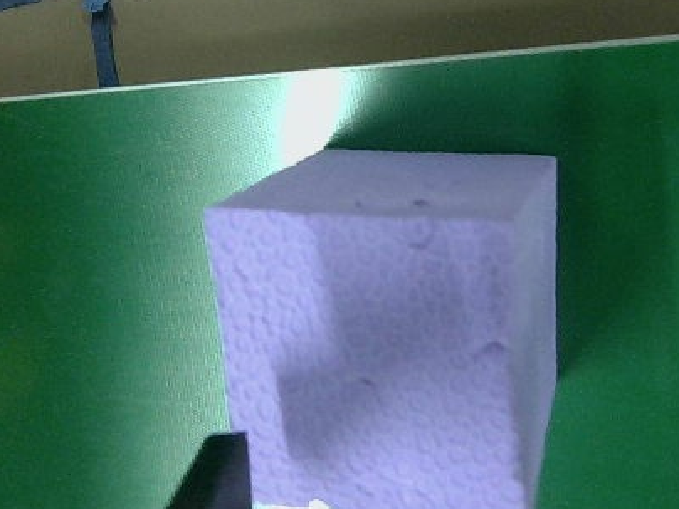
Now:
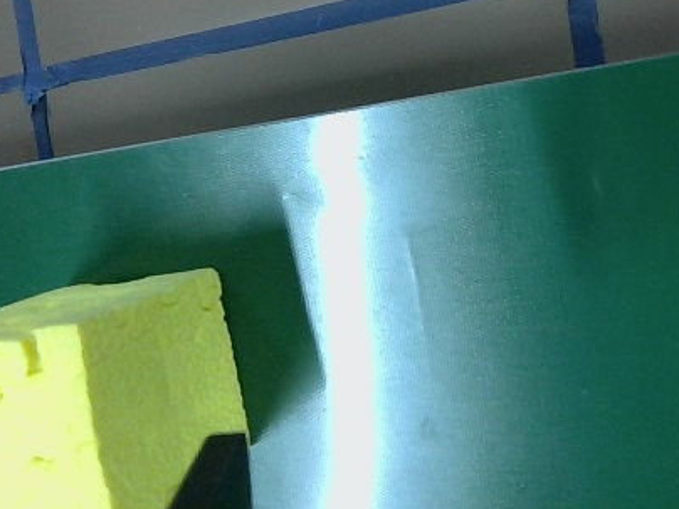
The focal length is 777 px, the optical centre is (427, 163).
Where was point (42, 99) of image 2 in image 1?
[106, 8]
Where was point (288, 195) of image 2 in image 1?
moved
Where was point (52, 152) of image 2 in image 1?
[118, 76]
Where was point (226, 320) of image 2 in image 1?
moved
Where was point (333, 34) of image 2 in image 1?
out of view
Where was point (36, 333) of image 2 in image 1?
moved
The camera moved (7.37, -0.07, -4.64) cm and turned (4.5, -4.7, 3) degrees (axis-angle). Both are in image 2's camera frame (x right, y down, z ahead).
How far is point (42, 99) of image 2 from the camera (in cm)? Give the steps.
In image 1: (106, 8)
Lens distortion: small
Corrected for the turn = (106, 8) rotated by (-4.5, 4.7, -3) degrees = (176, 89)
Disparity in x = 176 - 42 = 134 px
Pixels from centre = 176 - 427 = -251 px
Depth = (focal length * move right - pixels from centre * move ahead) / disparity = (777 * 7.37 - (-251) * (-4.64)) / 134 = (5726.49 - 1164.64) / 134 = 4561.85 / 134 = 34.0 cm
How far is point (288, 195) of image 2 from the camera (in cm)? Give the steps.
In image 1: it moved, so can't triangulate
Estimated depth ~ 22.7 cm
